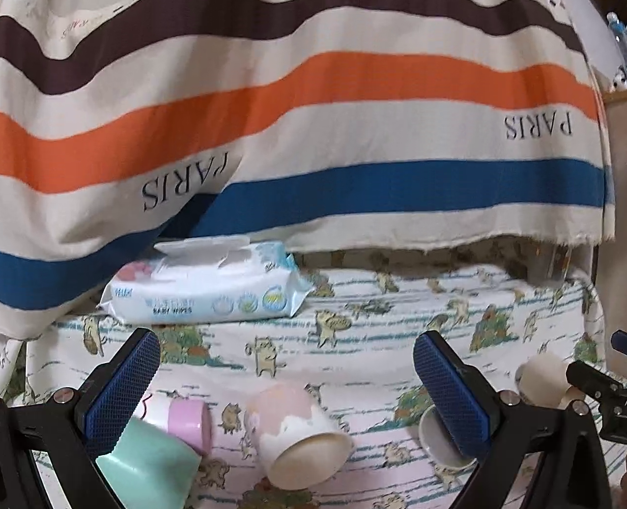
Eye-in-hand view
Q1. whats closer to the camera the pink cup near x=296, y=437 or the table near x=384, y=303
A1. The pink cup.

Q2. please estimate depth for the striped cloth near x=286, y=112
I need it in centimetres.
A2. 31.6 centimetres.

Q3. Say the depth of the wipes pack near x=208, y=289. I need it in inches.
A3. 10.8 inches.

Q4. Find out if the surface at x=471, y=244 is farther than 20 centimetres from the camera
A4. Yes.

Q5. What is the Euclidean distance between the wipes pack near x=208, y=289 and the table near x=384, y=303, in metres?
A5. 0.205 metres.

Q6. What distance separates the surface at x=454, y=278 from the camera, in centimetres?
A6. 42.8 centimetres.

